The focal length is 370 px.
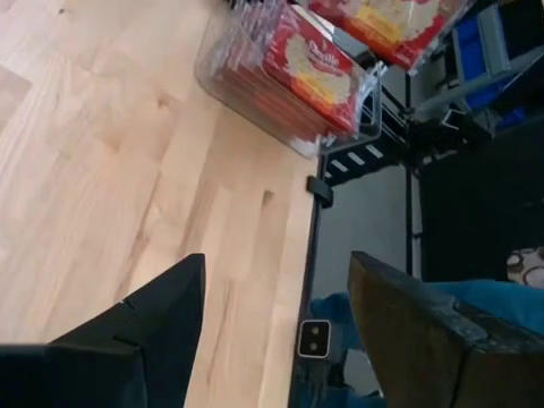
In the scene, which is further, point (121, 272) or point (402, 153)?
point (402, 153)

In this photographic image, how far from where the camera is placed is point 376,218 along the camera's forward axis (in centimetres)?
209.2

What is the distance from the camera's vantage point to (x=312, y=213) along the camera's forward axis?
0.535 metres

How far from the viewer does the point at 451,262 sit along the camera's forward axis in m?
2.064

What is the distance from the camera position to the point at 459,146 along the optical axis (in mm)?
715

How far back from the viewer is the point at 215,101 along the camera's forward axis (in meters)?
0.465

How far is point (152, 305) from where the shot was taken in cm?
6.9

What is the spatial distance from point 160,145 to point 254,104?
0.464 ft

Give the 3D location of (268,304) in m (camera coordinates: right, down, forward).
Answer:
(-0.005, 0.119, 0.434)

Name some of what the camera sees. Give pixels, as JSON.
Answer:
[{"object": "clear bin", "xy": [269, 96]}]

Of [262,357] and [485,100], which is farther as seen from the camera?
[485,100]

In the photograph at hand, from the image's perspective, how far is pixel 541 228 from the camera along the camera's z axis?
177.3 cm

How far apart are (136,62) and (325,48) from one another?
0.745 ft

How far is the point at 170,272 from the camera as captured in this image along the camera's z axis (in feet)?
0.289

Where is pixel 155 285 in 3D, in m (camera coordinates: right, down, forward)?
(-0.026, 0.018, 0.080)

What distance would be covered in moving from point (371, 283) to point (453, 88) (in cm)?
275.9

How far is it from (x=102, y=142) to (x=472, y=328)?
1.168 feet

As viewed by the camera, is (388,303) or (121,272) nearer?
(388,303)
